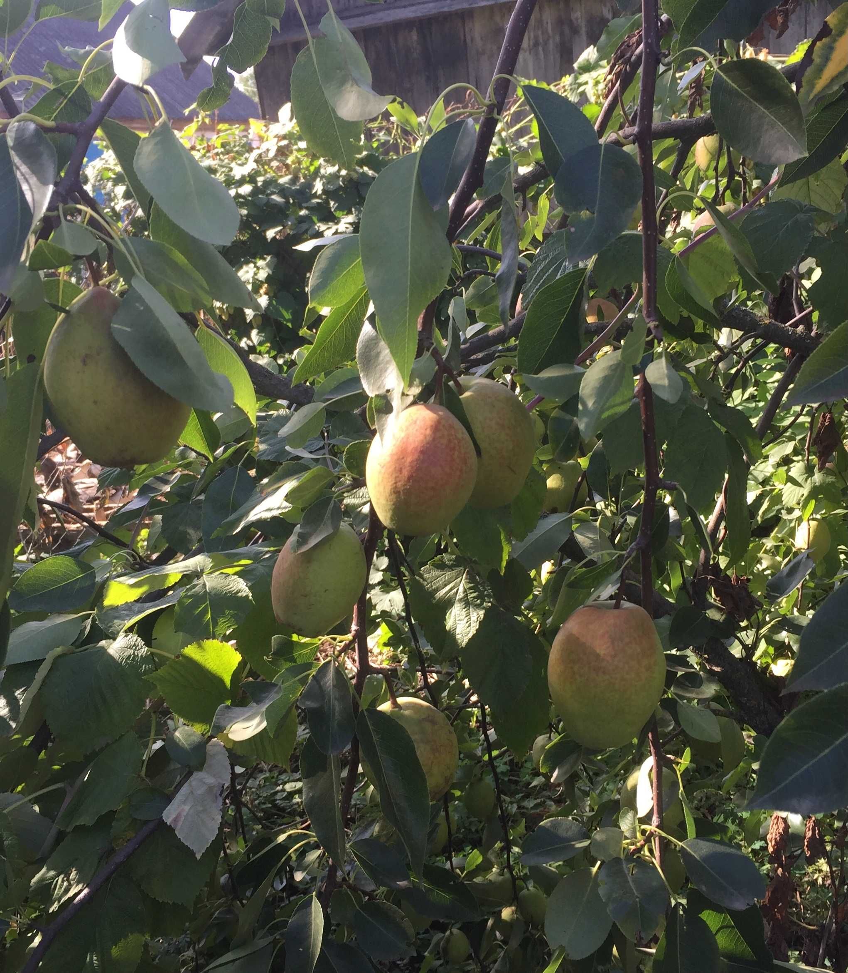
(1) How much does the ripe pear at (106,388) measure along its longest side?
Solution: 7.6 centimetres
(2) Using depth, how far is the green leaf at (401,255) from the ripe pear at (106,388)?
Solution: 14.7 centimetres
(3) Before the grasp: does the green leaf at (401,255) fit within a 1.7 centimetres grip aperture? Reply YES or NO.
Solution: NO
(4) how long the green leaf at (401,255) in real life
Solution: 10.2 centimetres
